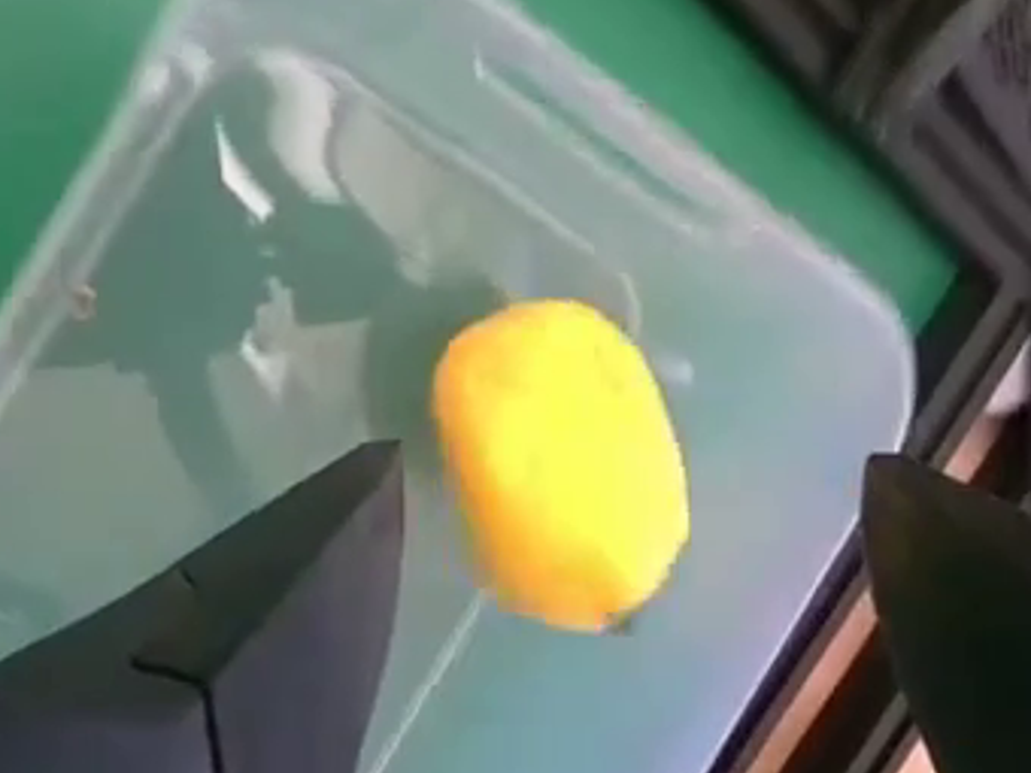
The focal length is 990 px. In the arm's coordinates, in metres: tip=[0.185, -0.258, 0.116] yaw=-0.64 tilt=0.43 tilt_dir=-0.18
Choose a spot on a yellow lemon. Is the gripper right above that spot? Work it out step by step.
Yellow lemon: pixel (556, 428)
Spot straight below the gripper: (395, 310)
Error right in the image ≈ 0.017 m
Error up in the image ≈ -0.015 m
Image right, in the arm's axes = (cos(yaw), sin(yaw)) = (cos(-0.64), sin(-0.64)) = (0.802, -0.597)
Image up, in the arm's axes = (-sin(yaw), cos(yaw)) = (0.597, 0.802)
Move = error right · image right + error up · image up = 0.017 · (0.802, -0.597) + (-0.015) · (0.597, 0.802) = (0.005, -0.022) m
New position = tip + move = (0.185, -0.258) + (0.005, -0.022) = (0.190, -0.280) m
Length of the move = √(0.005² + (-0.022)²) = 0.023 m
Lined up (within 0.02 m)? 0.023 ≥ 0.02, so no
